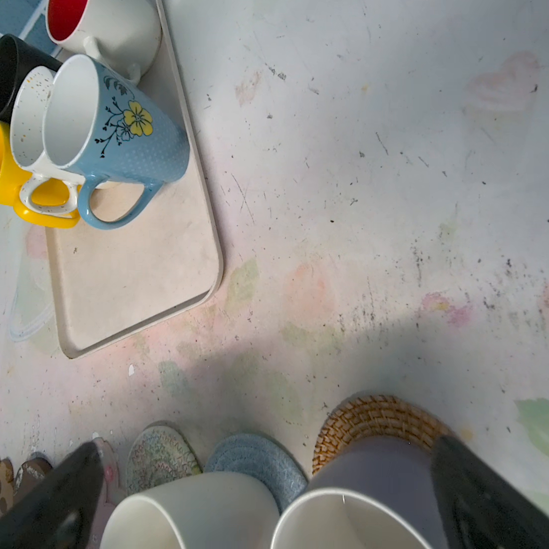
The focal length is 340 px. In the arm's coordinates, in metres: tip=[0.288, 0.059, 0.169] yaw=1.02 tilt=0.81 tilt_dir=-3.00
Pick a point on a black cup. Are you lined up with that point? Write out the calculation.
Black cup: pixel (17, 58)
Going straight down, the gripper lands at: (390, 369)
Gap right in the picture ≈ -0.314 m
Gap up in the picture ≈ 0.269 m
Picture right, in the arm's axes = (cos(yaw), sin(yaw)) = (cos(1.02), sin(1.02)) = (0.523, 0.852)
Picture up, in the arm's axes = (-sin(yaw), cos(yaw)) = (-0.852, 0.523)
Move = gap right · picture right + gap up · picture up = -0.314 · (0.523, 0.852) + 0.269 · (-0.852, 0.523) = (-0.393, -0.127) m
Goal = tip + move = (0.288, 0.059) + (-0.393, -0.127) = (-0.105, -0.068) m
Length of the move = √((-0.393)² + (-0.127)²) = 0.413 m
Lined up (within 0.02 m)? 0.413 ≥ 0.02, so no
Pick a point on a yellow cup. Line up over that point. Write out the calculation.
Yellow cup: pixel (0, 178)
Going straight down, the gripper lands at: (390, 369)
Gap right in the picture ≈ -0.341 m
Gap up in the picture ≈ 0.159 m
Picture right, in the arm's axes = (cos(yaw), sin(yaw)) = (cos(1.02), sin(1.02)) = (0.523, 0.852)
Picture up, in the arm's axes = (-sin(yaw), cos(yaw)) = (-0.852, 0.523)
Move = gap right · picture right + gap up · picture up = -0.341 · (0.523, 0.852) + 0.159 · (-0.852, 0.523) = (-0.314, -0.207) m
Goal = tip + move = (0.288, 0.059) + (-0.314, -0.207) = (-0.026, -0.148) m
Length of the move = √((-0.314)² + (-0.207)²) = 0.376 m
Lined up before the move (within 0.02 m)? 0.376 ≥ 0.02, so no
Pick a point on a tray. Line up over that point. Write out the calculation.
Tray: pixel (133, 273)
Going straight down, the gripper lands at: (390, 369)
Gap right in the picture ≈ -0.265 m
Gap up in the picture ≈ 0.073 m
Picture right, in the arm's axes = (cos(yaw), sin(yaw)) = (cos(1.02), sin(1.02)) = (0.523, 0.852)
Picture up, in the arm's axes = (-sin(yaw), cos(yaw)) = (-0.852, 0.523)
Move = gap right · picture right + gap up · picture up = -0.265 · (0.523, 0.852) + 0.073 · (-0.852, 0.523) = (-0.201, -0.188) m
Goal = tip + move = (0.288, 0.059) + (-0.201, -0.188) = (0.087, -0.129) m
Length of the move = √((-0.201)² + (-0.188)²) = 0.275 m
Lined up before the move (within 0.02 m)? 0.275 ≥ 0.02, so no
